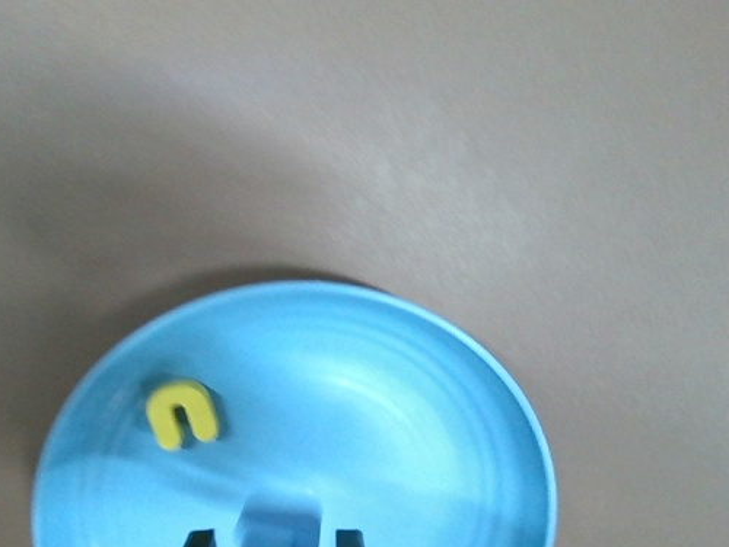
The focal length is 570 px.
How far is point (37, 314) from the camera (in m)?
0.207
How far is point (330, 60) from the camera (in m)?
0.190
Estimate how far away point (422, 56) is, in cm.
19.1
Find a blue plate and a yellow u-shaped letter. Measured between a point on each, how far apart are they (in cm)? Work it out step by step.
Blue plate: at (369, 419), depth ≈ 22.3 cm
Yellow u-shaped letter: at (187, 394), depth ≈ 20.9 cm
Gap in the image plane ≈ 7.0 cm
Depth gap = 22.3 - 20.9 = 1.4 cm
Total distance = √(gap in the image plane² + depth gap²) = √(7.0² + 1.4²) = 7.1 cm
